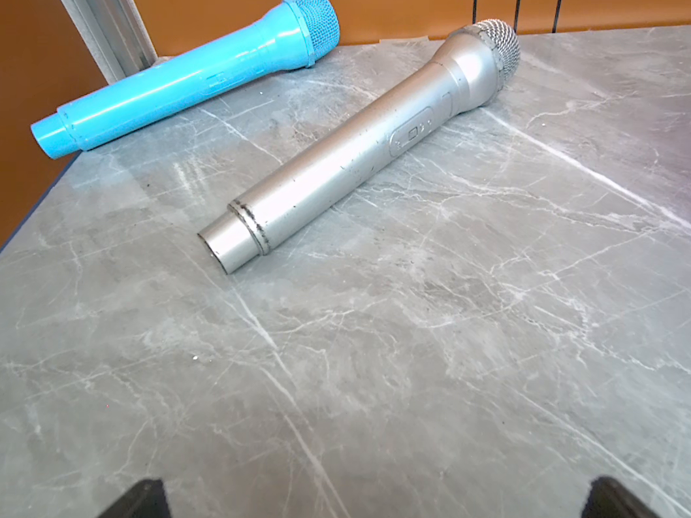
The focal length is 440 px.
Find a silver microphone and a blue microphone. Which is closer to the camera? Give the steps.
Silver microphone: pixel (473, 62), depth ≈ 27.5 cm
Blue microphone: pixel (294, 35), depth ≈ 34.0 cm
Comparison: 27.5 < 34.0
Closer: silver microphone
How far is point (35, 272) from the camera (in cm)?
25.0
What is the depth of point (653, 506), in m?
0.148
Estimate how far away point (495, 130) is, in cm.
29.3
